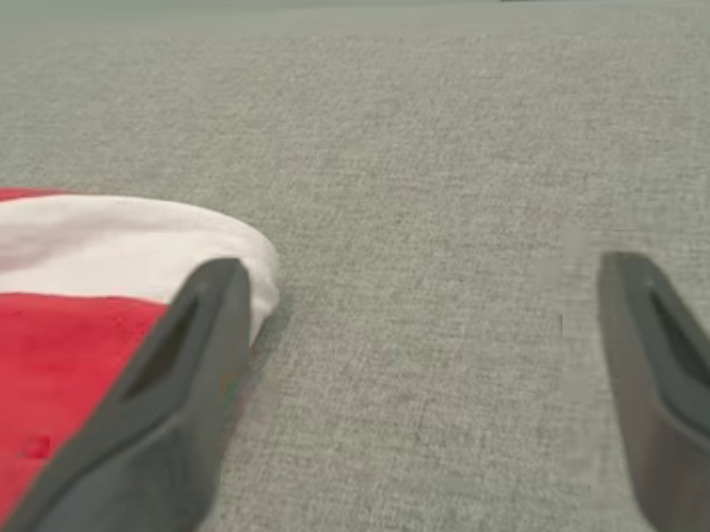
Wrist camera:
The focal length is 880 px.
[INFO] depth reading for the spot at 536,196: 0.257 metres
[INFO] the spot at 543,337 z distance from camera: 0.216 metres
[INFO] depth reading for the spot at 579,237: 0.240 metres
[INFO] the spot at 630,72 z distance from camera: 0.308 metres
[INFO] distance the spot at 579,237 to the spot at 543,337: 0.038 metres
